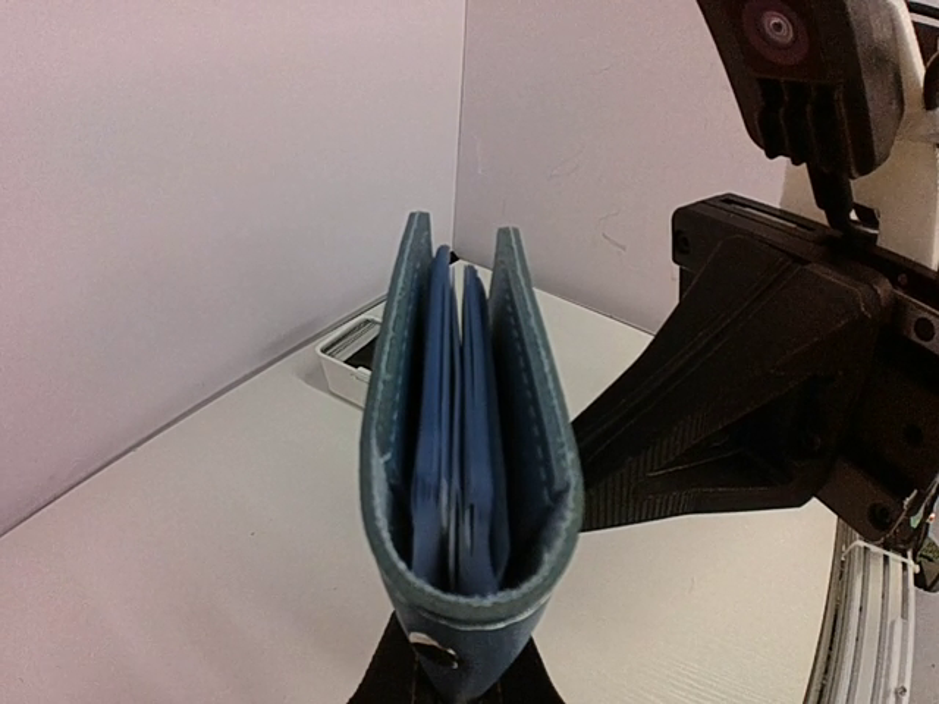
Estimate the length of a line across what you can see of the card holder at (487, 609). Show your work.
True size ≈ 2.5 cm
Opposite edges: (361, 456), (577, 456)
Size in the image = 577 - 361 = 216 px
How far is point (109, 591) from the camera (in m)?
0.345
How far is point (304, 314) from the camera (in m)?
0.690
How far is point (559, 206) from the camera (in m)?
0.780
